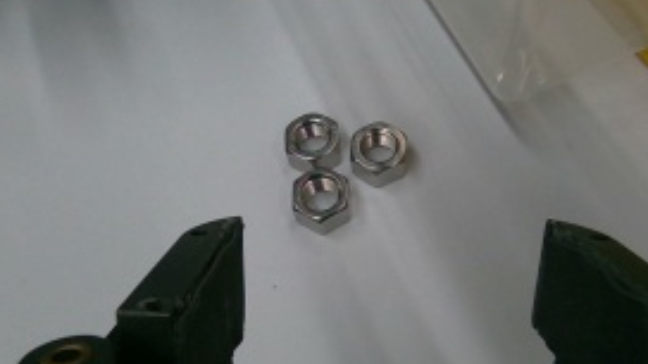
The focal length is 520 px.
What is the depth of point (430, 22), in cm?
23.7
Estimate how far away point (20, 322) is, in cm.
19.7
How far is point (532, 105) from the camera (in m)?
0.214
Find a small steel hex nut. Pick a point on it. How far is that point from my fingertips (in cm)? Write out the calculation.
Where the fingertips would meet: at (380, 244), depth ~ 11.2 cm
Small steel hex nut: at (313, 127), depth ~ 20.9 cm
Forward = object depth - fingertip depth = 20.9 - 11.2 = 9.7 cm
Right of the fingertips ~ -2.0 cm
Down from the fingertips ~ -4.2 cm
Straight-line distance = sqrt(forward**2 + right**2 + down**2) = sqrt(9.7**2 + (-2.0)**2 + (-4.2)**2) = 10.8 cm
